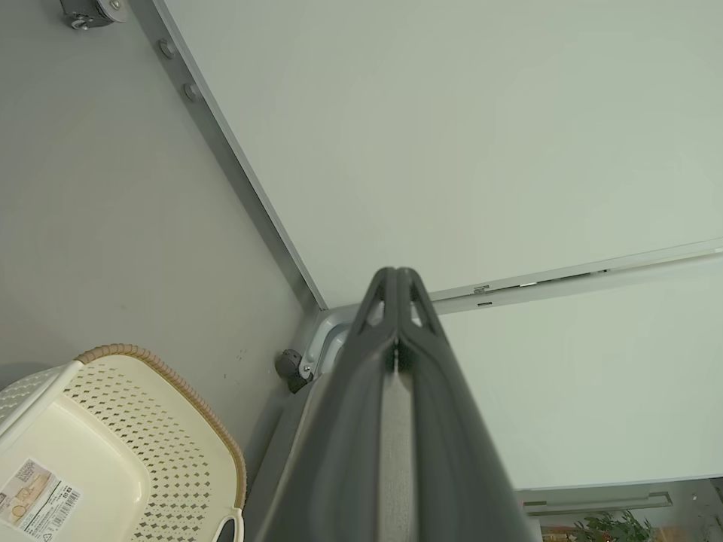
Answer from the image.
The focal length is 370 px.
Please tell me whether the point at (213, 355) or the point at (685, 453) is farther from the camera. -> The point at (685, 453).
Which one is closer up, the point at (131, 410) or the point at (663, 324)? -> The point at (131, 410).
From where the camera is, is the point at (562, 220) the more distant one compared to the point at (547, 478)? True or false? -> False.
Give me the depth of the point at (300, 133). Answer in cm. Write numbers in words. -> Seventy-three centimetres.
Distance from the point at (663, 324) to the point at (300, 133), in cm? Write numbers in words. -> Ninety-five centimetres.
